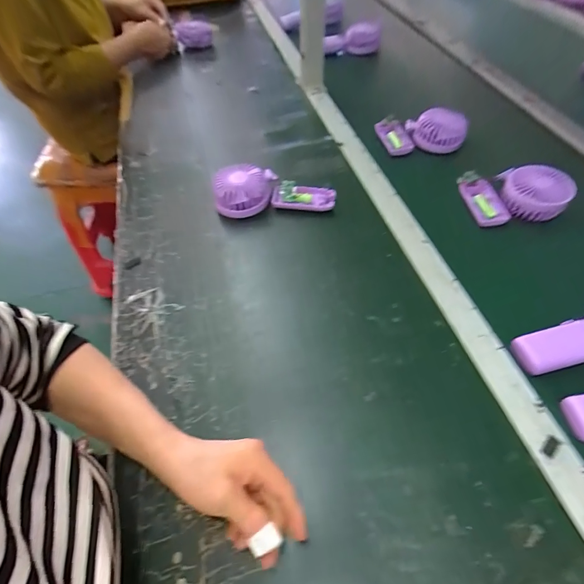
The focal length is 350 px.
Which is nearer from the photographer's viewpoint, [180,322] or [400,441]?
[400,441]

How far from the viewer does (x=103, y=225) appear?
1404 millimetres

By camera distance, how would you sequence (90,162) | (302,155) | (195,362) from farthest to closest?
1. (90,162)
2. (302,155)
3. (195,362)

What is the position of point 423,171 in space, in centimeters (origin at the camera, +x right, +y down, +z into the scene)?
(26.2, -23.8, 70.0)

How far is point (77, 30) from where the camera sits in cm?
79.6

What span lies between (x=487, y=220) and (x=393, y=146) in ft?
0.756

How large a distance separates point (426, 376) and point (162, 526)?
296 mm

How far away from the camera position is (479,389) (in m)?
0.376

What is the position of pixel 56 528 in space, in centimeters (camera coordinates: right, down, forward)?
(-14.9, 14.9, 22.2)

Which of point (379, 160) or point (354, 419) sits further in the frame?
point (379, 160)

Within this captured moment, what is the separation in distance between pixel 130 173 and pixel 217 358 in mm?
415

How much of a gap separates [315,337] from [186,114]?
2.613 feet

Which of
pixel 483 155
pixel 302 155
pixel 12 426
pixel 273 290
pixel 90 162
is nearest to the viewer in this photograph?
pixel 12 426

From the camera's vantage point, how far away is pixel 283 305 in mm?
439

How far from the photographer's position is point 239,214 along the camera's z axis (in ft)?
1.760

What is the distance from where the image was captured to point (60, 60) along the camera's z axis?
74.9 cm

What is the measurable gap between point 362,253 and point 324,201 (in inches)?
4.59

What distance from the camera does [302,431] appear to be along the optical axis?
1.175ft

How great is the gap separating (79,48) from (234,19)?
1.246 feet

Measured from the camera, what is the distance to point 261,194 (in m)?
0.539

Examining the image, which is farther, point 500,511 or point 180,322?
point 180,322

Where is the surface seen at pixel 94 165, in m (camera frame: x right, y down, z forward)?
(-0.571, -0.365, 1.019)

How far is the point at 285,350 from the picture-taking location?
0.404 m
